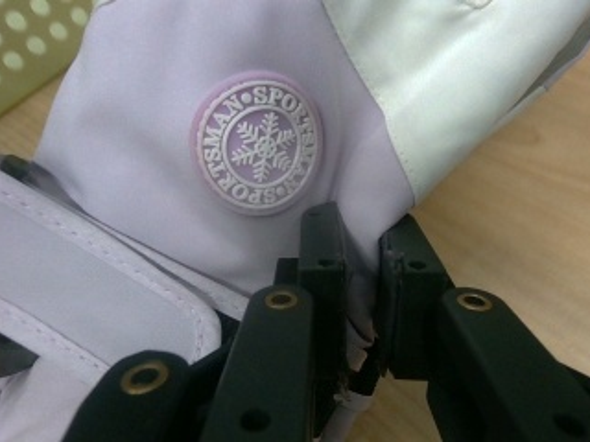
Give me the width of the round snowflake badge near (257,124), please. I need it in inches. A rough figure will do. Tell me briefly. The estimated width of the round snowflake badge near (257,124) is 1 in.
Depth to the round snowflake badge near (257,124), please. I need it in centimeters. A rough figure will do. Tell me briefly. The depth of the round snowflake badge near (257,124) is 9 cm.
